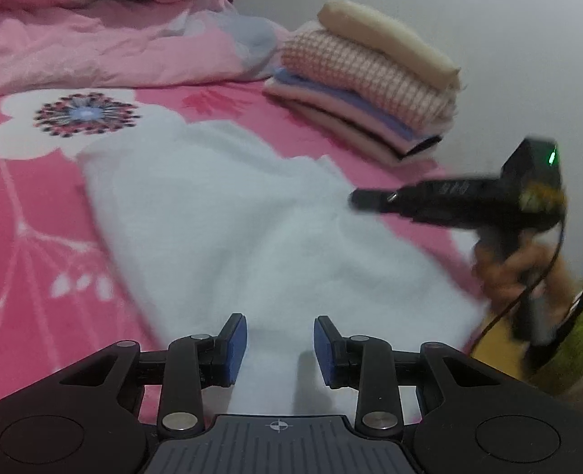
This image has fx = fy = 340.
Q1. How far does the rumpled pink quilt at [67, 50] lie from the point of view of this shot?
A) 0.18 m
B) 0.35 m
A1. B

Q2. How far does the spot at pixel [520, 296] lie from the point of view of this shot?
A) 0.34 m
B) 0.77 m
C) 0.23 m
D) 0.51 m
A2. C

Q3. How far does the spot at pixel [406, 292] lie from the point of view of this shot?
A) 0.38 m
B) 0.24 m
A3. B

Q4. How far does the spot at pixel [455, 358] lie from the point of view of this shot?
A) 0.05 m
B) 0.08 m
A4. B

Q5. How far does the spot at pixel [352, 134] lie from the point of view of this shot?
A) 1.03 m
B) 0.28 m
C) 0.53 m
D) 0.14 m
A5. C

